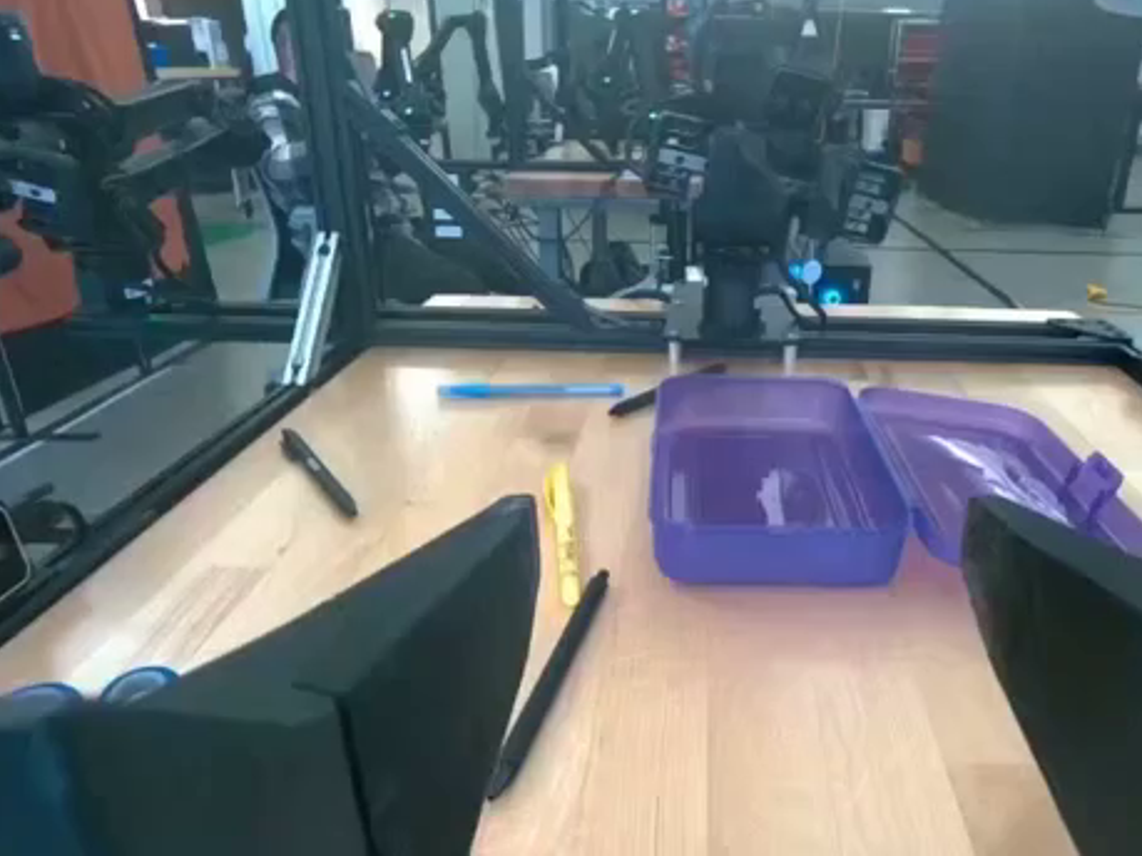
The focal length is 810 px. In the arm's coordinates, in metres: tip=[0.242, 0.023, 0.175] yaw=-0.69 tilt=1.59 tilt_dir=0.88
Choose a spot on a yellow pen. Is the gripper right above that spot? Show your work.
Yellow pen: pixel (558, 486)
Where the gripper would land: below the image
Error right in the image ≈ -0.091 m
Error up in the image ≈ 0.359 m
Image right, in the arm's axes = (cos(yaw), sin(yaw)) = (cos(-0.69), sin(-0.69)) = (0.771, -0.637)
Image up, in the arm's axes = (-sin(yaw), cos(yaw)) = (0.637, 0.771)
Move = error right × image right + error up × image up = -0.091 × (0.771, -0.637) + 0.359 × (0.637, 0.771) = (0.159, 0.335) m
New position = tip + move = (0.242, 0.023) + (0.159, 0.335) = (0.401, 0.358) m
Distance to move = √(0.159² + 0.335²) = 0.371 m
Lined up (within 0.02 m)? 0.371 ≥ 0.02, so no
